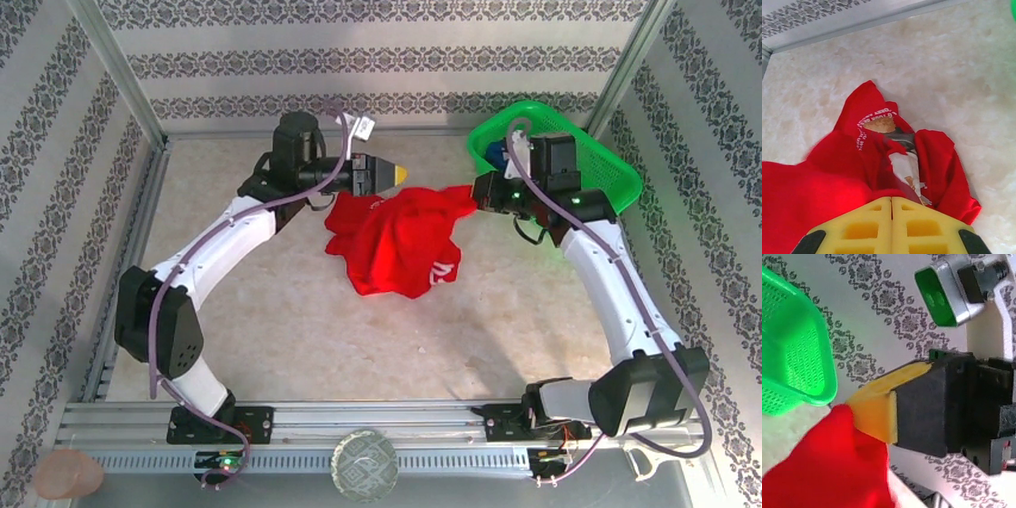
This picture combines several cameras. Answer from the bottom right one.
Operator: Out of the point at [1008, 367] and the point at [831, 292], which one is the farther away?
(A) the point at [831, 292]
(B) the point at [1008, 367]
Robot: A
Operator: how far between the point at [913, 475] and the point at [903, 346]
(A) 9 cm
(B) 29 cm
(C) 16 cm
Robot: B
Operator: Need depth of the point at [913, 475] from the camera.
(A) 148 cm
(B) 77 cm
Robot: B
